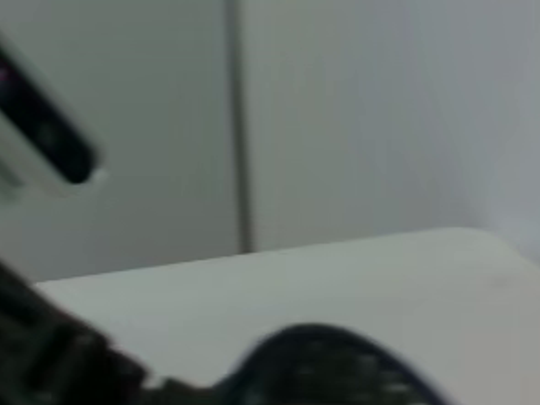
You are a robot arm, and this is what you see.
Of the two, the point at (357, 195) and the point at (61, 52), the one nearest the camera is the point at (357, 195).
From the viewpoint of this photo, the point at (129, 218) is 1.55 m away.
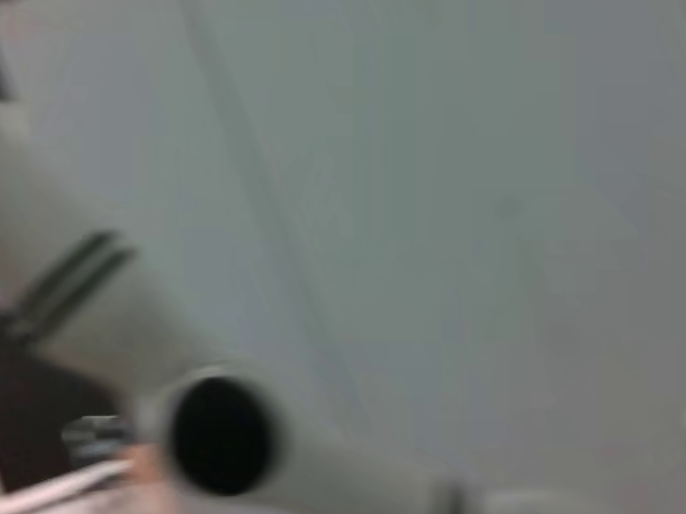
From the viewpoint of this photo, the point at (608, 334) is 1.52 m away.
